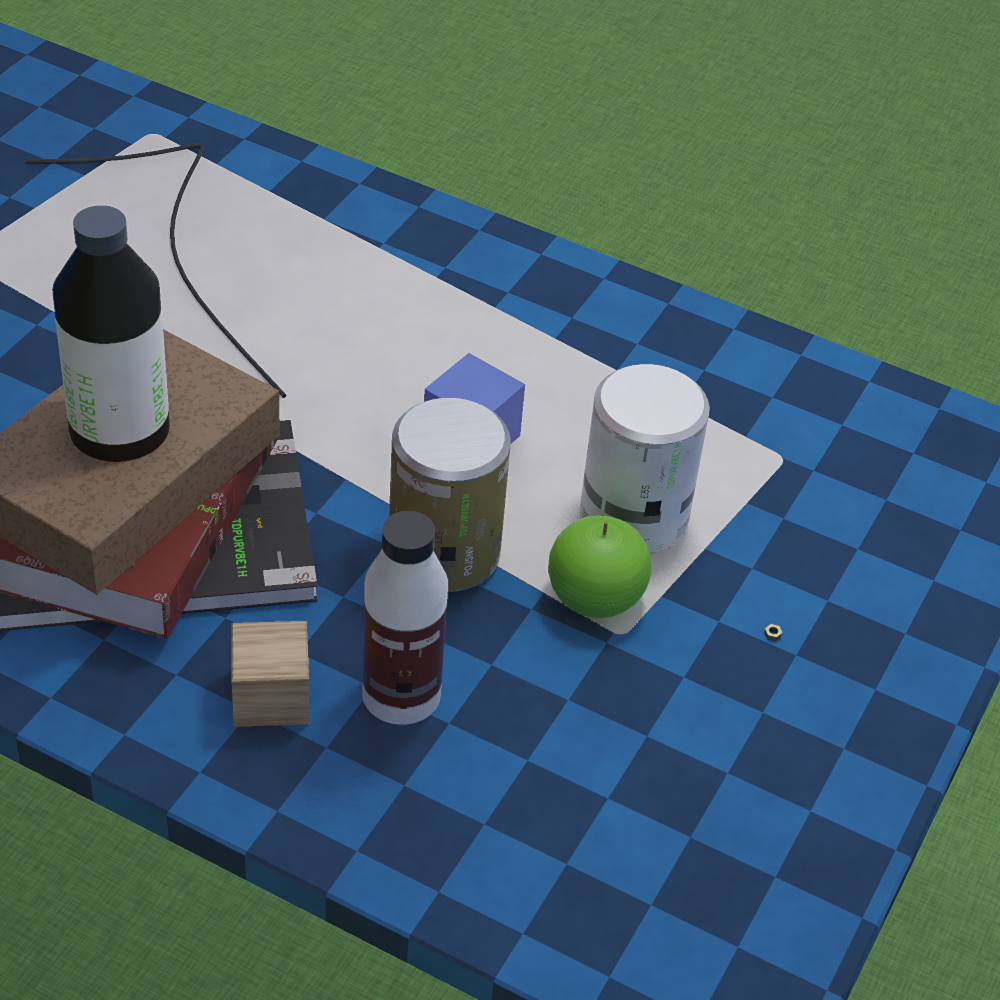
Report the point-to-point distance between the box at x=138, y=496 and the cube at x=270, y=673. Use metres. Just the number.
0.14
At what distance from the camera does the bottle at x=111, y=342 appear, in metres? Just the number.
1.19
Find the distance between the surface at x=491, y=795 and the bottle at x=111, y=342. Use metres. Just the number.
0.35
